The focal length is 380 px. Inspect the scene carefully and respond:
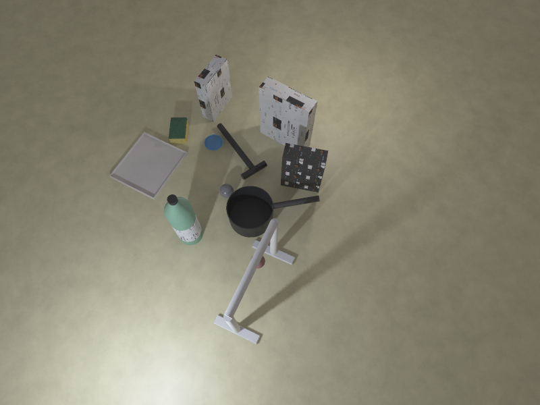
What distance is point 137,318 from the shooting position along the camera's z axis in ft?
4.258

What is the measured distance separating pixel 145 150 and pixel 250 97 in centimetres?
51.0

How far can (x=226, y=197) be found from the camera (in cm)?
145.6

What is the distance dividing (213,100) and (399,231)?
2.934 ft

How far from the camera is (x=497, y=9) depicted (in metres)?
1.925

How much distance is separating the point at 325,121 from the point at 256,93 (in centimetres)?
33.6

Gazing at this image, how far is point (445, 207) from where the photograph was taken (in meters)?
1.472

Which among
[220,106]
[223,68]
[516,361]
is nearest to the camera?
[516,361]

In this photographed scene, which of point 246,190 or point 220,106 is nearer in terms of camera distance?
point 246,190

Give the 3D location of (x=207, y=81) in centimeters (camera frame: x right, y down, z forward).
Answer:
(-23.7, -46.0, 144.7)

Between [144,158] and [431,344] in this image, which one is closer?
[431,344]

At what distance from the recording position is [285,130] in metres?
1.492

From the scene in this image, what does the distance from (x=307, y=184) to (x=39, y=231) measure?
102.3 centimetres

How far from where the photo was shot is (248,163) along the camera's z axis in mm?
1523

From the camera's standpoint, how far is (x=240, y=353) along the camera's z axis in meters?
1.253

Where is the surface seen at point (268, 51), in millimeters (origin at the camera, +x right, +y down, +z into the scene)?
(-8, -715, 1805)

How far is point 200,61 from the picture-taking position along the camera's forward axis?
5.840ft
